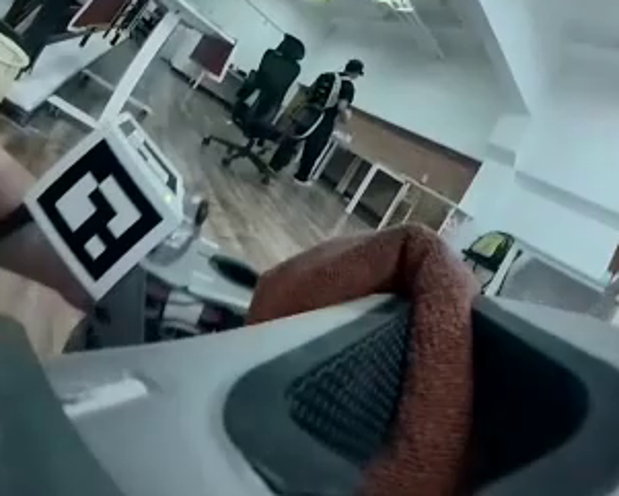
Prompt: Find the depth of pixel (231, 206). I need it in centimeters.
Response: Approx. 155.0 centimeters

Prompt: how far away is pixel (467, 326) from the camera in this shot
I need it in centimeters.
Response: Approx. 9.4 centimeters

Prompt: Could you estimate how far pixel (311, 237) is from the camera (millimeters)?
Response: Approx. 1691 millimeters

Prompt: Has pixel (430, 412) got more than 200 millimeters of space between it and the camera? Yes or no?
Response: No

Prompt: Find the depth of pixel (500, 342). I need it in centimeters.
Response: Approx. 8.4 centimeters

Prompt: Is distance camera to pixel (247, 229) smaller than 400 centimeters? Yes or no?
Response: Yes

